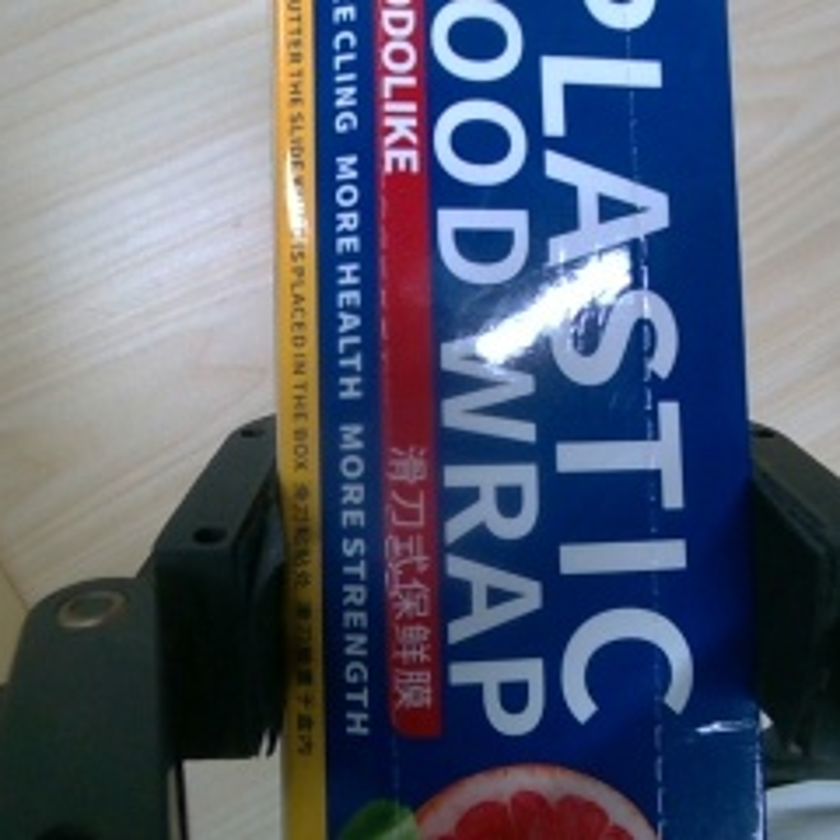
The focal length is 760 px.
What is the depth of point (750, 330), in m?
0.314
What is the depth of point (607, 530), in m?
0.085
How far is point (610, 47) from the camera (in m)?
0.090
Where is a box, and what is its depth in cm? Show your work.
Location: (512, 404)
Endpoints: (282, 423), (744, 413)
Apparent size = √((744 − 282)² + (423 − 413)²) = 462 px
Physical size ≈ 5.3 cm
Distance = focal length × physical size / apparent size = 760 × 5.3 / 462 = 8.7 cm
